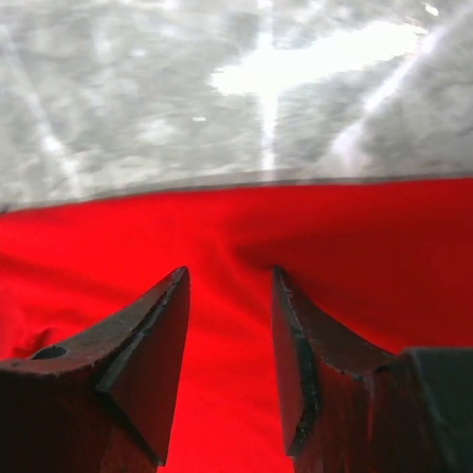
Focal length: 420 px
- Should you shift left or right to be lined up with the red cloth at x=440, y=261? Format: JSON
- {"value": "right"}
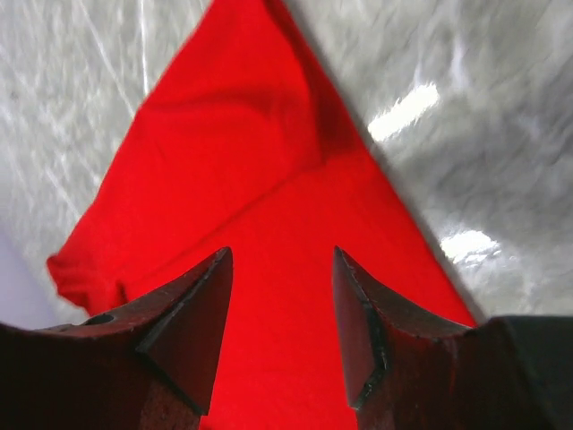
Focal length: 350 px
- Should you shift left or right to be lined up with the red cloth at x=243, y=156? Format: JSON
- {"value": "left"}
